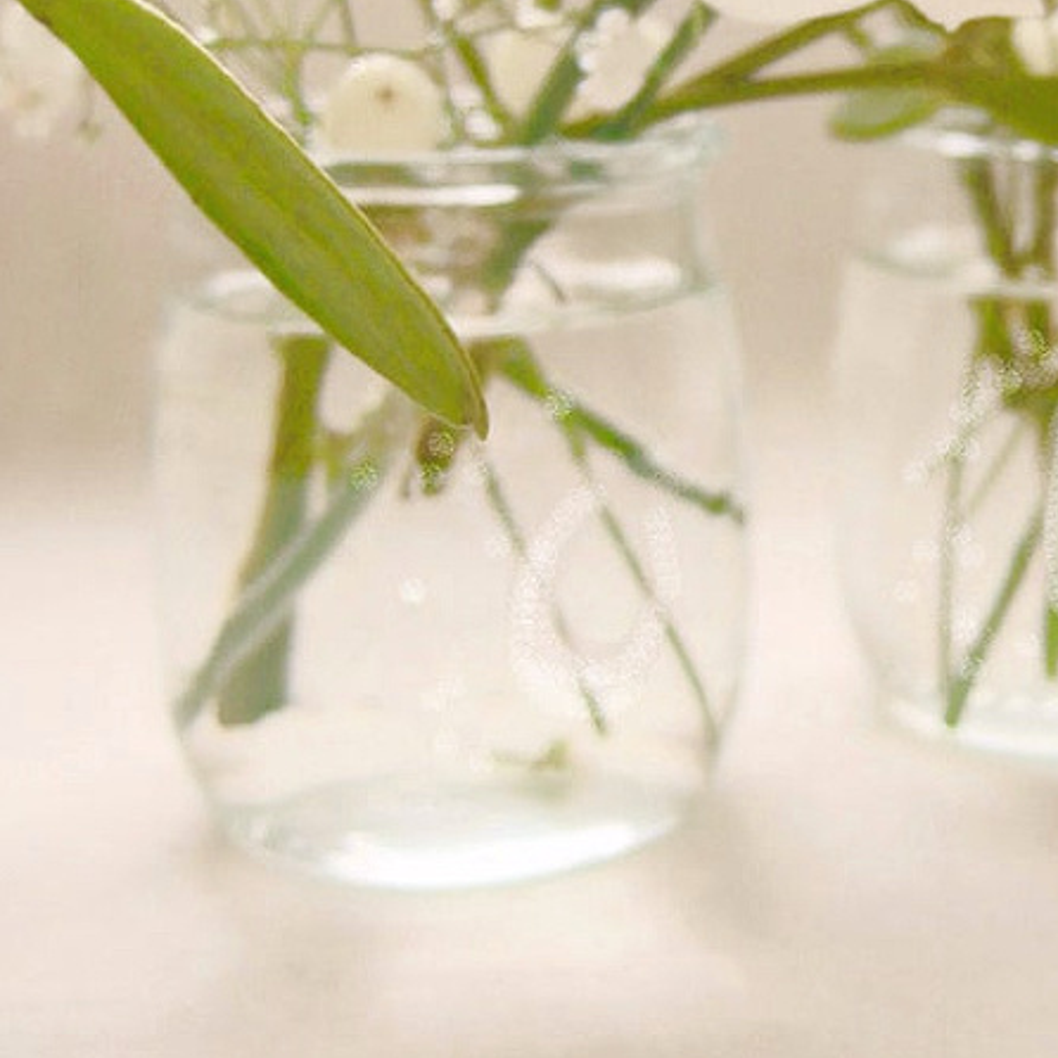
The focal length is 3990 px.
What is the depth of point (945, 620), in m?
0.561
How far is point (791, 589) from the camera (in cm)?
66.5
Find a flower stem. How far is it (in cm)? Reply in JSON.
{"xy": [278, 527], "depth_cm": 50.3}
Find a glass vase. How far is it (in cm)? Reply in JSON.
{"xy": [447, 546], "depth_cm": 50.1}
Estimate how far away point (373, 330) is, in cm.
41.3
